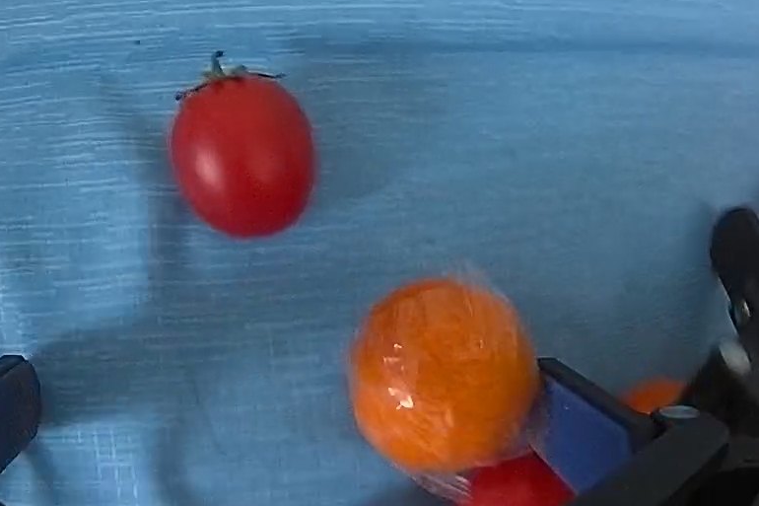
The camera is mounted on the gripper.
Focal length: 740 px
(1) Can I get the width of the cherry tomato located at (242, 153)? No need to be exact.
Solution: 0.03 meters
